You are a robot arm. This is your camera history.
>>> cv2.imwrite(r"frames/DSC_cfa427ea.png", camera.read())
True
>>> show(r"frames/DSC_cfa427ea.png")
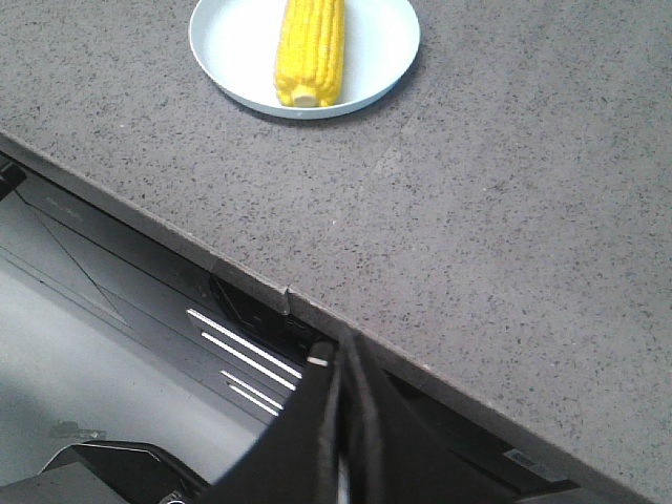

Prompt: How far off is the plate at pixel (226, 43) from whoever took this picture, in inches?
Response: I'd estimate 16.7 inches.

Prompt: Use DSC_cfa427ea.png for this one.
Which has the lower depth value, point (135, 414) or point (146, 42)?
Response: The nearer one is point (146, 42).

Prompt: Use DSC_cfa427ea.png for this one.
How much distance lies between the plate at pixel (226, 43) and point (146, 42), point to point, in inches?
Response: Just about 2.6 inches.

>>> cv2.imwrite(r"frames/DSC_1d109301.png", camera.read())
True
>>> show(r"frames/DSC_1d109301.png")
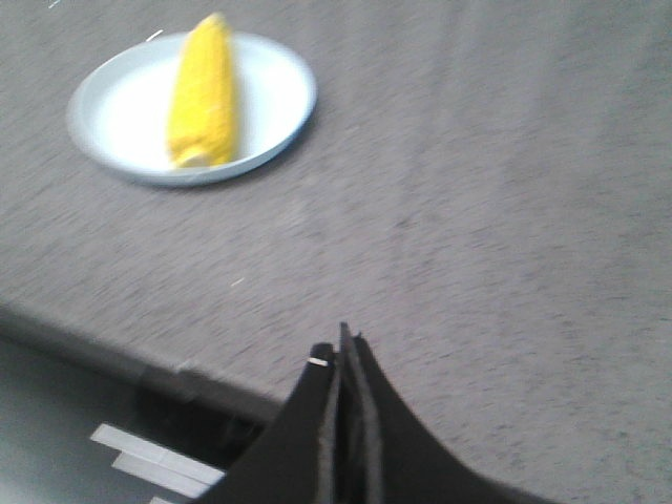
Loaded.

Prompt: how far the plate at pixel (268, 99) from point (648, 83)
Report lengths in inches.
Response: About 13.9 inches apart.

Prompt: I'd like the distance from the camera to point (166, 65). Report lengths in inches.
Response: I'd estimate 18.4 inches.

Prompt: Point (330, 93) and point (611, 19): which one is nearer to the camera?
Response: Point (330, 93) is in front.

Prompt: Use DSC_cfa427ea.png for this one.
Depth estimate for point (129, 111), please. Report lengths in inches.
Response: It's 15.4 inches away.

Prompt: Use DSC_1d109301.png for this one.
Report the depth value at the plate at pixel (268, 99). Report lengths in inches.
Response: It's roughly 17.4 inches from the lens.

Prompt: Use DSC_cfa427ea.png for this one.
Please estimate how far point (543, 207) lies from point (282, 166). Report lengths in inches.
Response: Straight line: 7.2 inches.

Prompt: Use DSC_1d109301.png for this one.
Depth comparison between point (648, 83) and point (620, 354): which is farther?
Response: It would be point (648, 83).

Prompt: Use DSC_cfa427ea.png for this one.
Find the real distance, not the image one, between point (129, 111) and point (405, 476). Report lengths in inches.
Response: Somewhere around 15.1 inches.

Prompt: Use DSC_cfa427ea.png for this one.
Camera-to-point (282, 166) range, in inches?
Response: Approximately 14.6 inches.

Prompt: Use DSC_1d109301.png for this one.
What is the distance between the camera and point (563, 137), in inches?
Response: That's 16.9 inches.

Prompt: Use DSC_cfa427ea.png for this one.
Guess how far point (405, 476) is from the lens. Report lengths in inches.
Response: The camera is 2.6 inches from point (405, 476).

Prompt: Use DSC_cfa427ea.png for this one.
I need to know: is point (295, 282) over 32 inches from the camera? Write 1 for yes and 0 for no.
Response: 0

